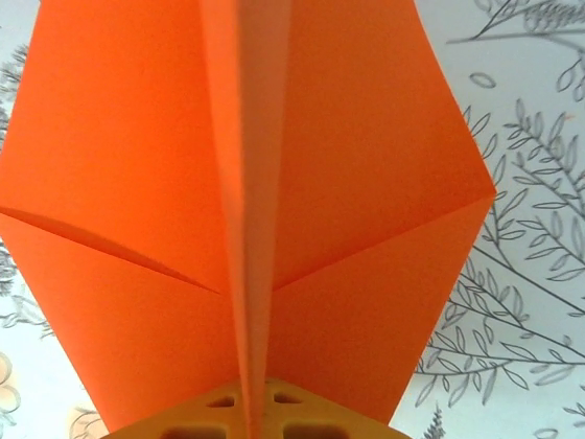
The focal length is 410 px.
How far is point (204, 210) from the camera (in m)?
0.08
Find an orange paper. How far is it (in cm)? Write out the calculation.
Pixel: (174, 229)
Endpoints: (0, 232), (476, 232)
Size in pixels = 476 - 0 = 476 px
Physical size: about 9.5 cm
Depth = focal length * physical size / size in pixels = 410 * 9.5 / 476 = 8.2 cm
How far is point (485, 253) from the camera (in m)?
0.10
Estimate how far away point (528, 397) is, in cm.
10.3
